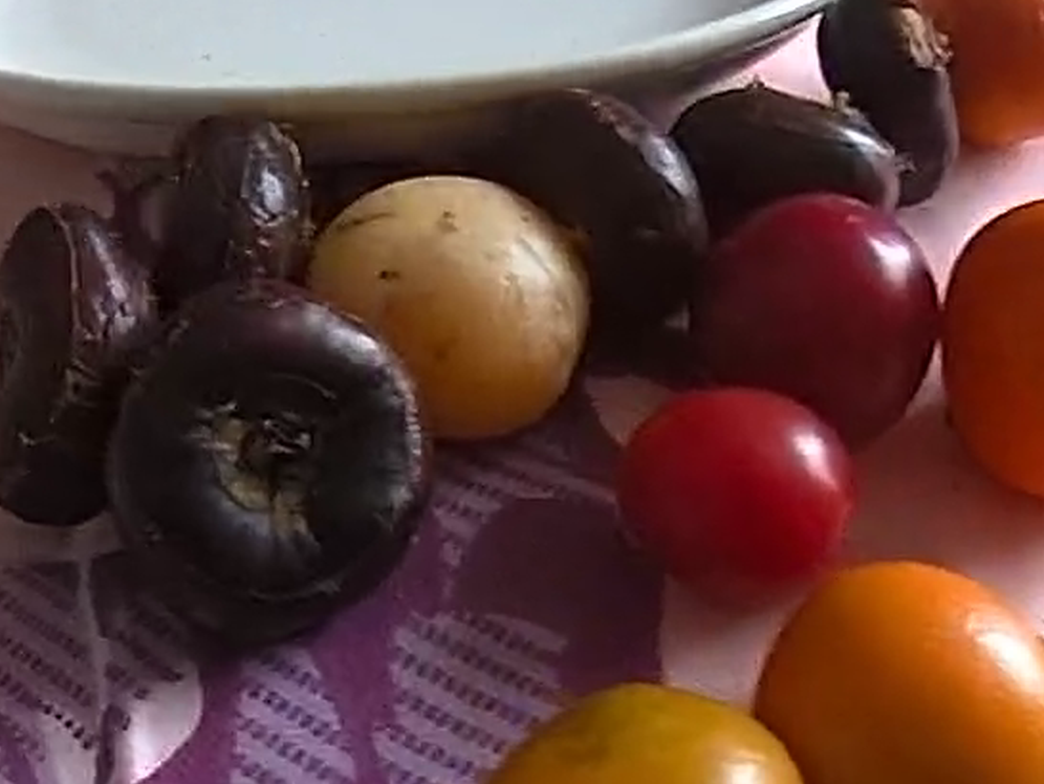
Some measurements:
After turning the printed photo 180 degrees, which side of the dark wrinkled fruit seen at 264,444 is the small dark fruit seen at 882,56 on, left or right?
a. left
b. right
a
As a diptych made by cutting this image in two, which panel shows the dark wrinkled fruit seen at 264,444, right or left?
a. left
b. right
a
